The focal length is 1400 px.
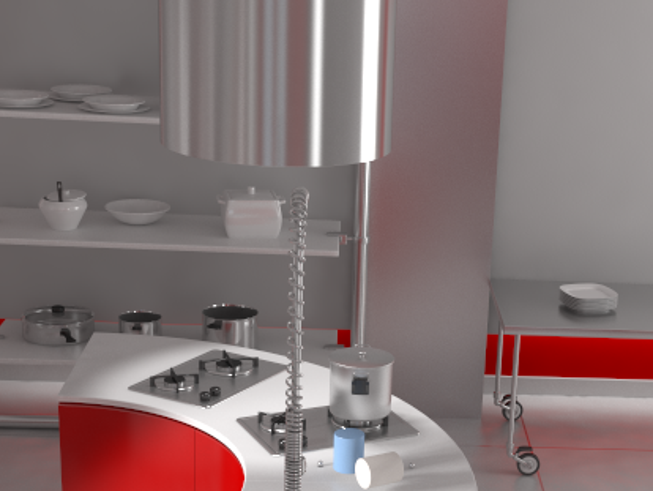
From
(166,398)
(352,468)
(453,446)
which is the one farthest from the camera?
(166,398)

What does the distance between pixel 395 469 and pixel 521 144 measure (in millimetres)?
2968

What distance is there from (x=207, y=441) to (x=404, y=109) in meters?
2.52

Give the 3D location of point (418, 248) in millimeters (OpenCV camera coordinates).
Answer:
(415, 14, 6318)

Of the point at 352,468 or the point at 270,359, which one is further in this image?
the point at 270,359

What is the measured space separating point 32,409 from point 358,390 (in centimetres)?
297

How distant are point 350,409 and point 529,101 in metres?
2.63

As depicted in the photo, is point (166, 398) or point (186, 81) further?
point (166, 398)

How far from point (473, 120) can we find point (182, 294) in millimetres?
1537

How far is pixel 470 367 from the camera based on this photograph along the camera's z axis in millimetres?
6453

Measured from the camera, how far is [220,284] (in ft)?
21.2

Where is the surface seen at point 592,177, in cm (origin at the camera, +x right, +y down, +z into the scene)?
(120, -31, 629)

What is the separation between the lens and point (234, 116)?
3728mm

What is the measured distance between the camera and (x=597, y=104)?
244 inches

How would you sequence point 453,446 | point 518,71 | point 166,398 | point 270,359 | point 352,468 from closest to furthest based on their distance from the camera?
1. point 352,468
2. point 453,446
3. point 166,398
4. point 270,359
5. point 518,71

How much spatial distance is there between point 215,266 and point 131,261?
0.37 meters

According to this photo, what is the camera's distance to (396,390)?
21.3 ft

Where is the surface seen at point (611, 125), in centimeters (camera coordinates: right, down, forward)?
(127, -54, 623)

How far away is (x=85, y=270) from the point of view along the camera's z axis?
6454 millimetres

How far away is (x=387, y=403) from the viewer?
4.00 m

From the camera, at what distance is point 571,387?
6.84 metres

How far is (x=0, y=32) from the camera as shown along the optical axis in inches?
244

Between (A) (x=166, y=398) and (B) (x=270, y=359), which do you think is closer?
(A) (x=166, y=398)
